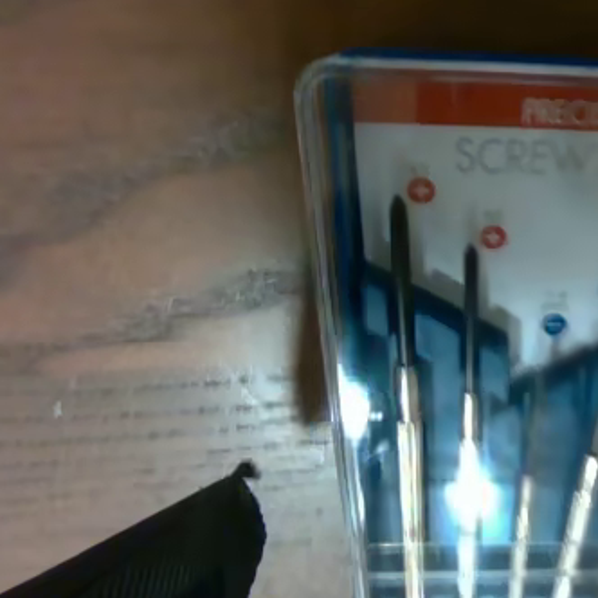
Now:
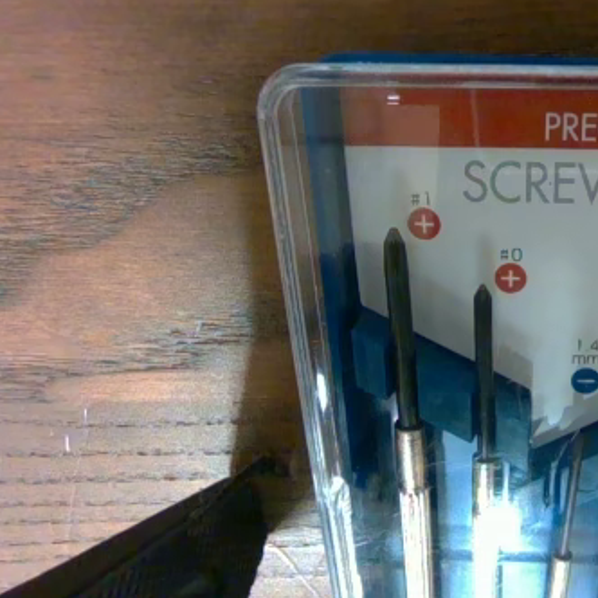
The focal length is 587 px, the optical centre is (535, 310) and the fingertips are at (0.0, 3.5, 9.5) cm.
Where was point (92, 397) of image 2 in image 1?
[79, 368]
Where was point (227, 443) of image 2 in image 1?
[201, 404]
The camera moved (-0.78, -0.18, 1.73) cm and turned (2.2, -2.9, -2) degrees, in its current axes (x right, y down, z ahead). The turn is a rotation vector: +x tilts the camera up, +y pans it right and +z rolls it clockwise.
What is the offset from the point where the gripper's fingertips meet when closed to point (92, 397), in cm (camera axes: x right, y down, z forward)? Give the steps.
Match in image 1: (79, 368)
Lens distortion: small
Corrected for the turn = (79, 368) rotated by (-2.2, 2.9, 2) degrees = (121, 373)
Shift in x = 121 - 92 = 29 px
Pixels from centre = 121 - 535 = -414 px
Depth = (focal length · move right - pixels from centre · move ahead) / shift = (587 · (-0.78) - (-414) · 1.73) / 29 = (-457.86 - (-716.22)) / 29 = 258.36 / 29 = 8.9 cm
Right of the camera = (x - centre x) · depth / focal length = (92 - 535) · 8.9 / 587 = -6.7 cm
Down from the camera = (y - centre y) · depth / focal length = (397 - 310) · 8.9 / 587 = 1.3 cm
From the fingertips = (right, down, depth) - fingertips = (-6.7, 1.3, 8.9) - (0.0, 3.5, 9.5) = (-6.7, -2.2, -0.6) cm
Would closing now pinch that exact spot? no
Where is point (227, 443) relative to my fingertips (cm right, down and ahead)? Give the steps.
Match in image 1: (201, 404)
Lens distortion: small
Corrected for the turn = (201, 404) rotated by (-2.2, 2.9, 2) degrees = (234, 413)
Shift in y = 413 - 443 = -30 px
Pixels from centre = 413 - 310 = 103 px
Depth = (focal length · move down - pixels from centre · move ahead) / shift = (587 · (-0.18) - 103 · 1.73) / (-30) = (-105.66 - 178.19) / (-30) = -283.85 / (-30) = 9.5 cm
Right of the camera = (x - centre x) · depth / focal length = (227 - 535) · 9.5 / 587 = -5.0 cm
Down from the camera = (y - centre y) · depth / focal length = (443 - 310) · 9.5 / 587 = 2.2 cm
From the fingertips = (right, down, depth) - fingertips = (-5.0, 2.2, 9.5) - (0.0, 3.5, 9.5) = (-5.0, -1.3, 0.0) cm
Would closing now pinch that exact spot? maybe
